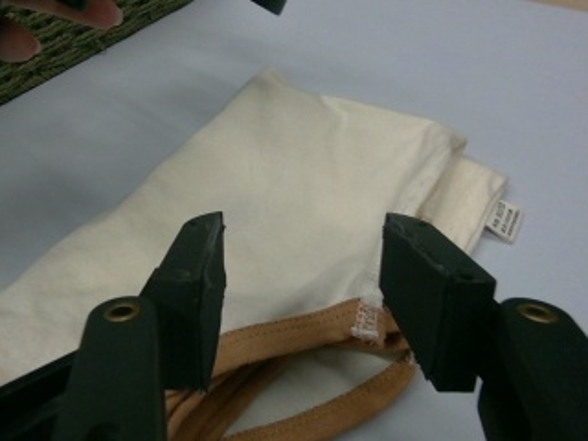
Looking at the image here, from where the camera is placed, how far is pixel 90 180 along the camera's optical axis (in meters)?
0.211

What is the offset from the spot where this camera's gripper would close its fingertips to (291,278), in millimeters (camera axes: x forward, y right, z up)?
(55, -3, -18)

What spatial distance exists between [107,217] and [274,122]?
0.105 m

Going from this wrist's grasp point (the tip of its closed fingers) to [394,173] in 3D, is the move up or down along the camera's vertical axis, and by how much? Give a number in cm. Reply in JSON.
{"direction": "up", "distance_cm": 3.0}

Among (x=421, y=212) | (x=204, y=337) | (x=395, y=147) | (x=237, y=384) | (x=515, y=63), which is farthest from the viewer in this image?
(x=515, y=63)

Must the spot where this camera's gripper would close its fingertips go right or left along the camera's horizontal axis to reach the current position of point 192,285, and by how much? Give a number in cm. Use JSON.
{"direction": "left", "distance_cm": 2.0}

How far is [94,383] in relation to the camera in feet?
0.165

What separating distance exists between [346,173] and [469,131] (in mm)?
72

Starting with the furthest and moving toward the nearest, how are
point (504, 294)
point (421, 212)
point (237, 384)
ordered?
point (421, 212), point (504, 294), point (237, 384)

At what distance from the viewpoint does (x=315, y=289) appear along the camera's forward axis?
0.162 metres

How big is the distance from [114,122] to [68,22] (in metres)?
0.094

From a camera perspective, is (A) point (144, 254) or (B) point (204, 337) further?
(A) point (144, 254)

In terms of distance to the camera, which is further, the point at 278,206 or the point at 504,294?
the point at 278,206

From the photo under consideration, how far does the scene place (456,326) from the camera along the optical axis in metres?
0.073

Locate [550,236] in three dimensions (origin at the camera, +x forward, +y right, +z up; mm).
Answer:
(175, 108, -7)

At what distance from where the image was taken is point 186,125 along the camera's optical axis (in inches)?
9.24

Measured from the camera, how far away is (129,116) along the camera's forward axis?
24.4 cm

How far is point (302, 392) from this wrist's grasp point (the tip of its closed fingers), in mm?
59

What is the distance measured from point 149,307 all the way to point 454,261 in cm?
5.7

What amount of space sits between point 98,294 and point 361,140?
150 millimetres

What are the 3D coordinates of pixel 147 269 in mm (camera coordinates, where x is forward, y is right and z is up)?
(173, -65, -21)

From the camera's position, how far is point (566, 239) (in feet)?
0.569

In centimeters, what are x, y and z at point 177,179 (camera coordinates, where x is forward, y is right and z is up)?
(20.6, -6.1, 2.2)

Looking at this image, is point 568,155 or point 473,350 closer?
point 473,350

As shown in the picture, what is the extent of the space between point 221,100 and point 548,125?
0.183 meters

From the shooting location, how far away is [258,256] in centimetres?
17.5

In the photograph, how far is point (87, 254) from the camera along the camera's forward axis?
0.179 metres
